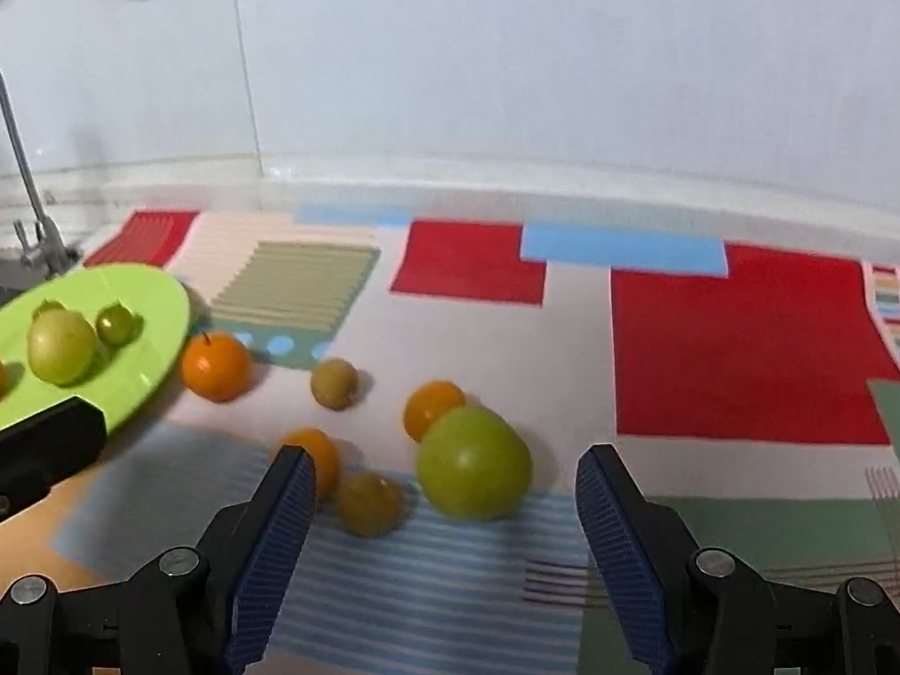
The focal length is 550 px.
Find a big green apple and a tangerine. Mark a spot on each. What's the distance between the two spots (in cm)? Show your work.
Big green apple: at (473, 463), depth: about 20.9 cm
Tangerine: at (215, 365), depth: about 28.0 cm
Difference in the image plane: about 14.0 cm
Depth difference = 28.0 - 20.9 = 7.1 cm
Straight-line distance = sqrt(difference in the image plane^2 + depth difference^2) = sqrt(14.0^2 + 7.1^2) = 15.7 cm
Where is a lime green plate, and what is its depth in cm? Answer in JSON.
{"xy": [154, 309], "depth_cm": 34.8}
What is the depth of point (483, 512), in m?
0.21
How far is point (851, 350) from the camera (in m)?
0.30
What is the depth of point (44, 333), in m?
0.28
